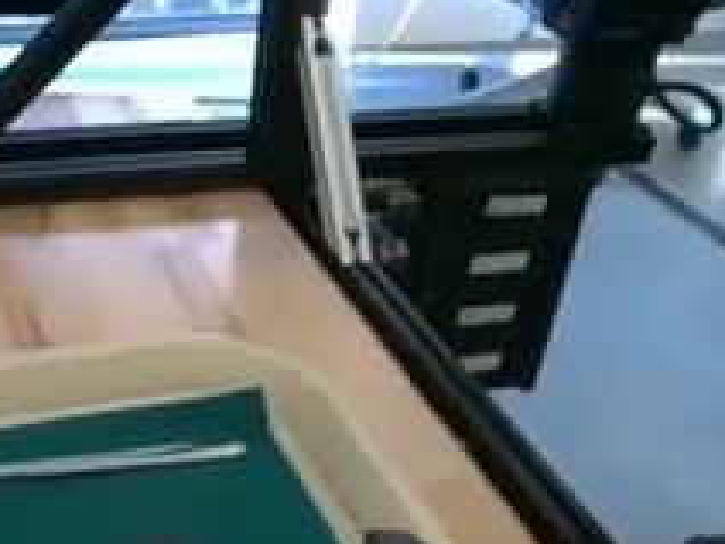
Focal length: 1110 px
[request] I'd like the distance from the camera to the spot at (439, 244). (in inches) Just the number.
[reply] 31.0
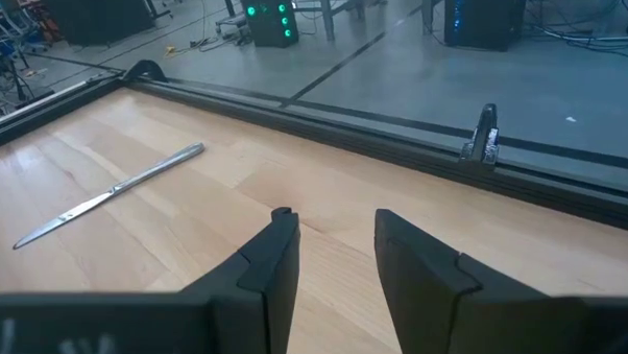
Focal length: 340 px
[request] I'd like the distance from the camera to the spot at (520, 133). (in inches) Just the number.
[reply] 62.4
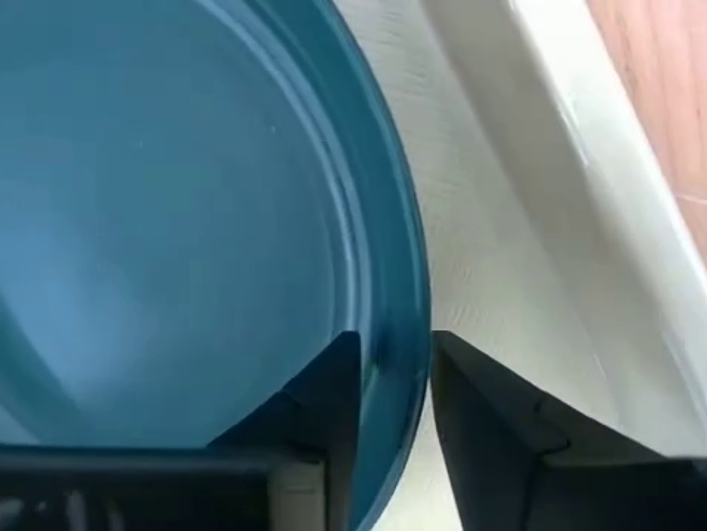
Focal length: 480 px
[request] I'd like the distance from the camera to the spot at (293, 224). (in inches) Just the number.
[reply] 4.6
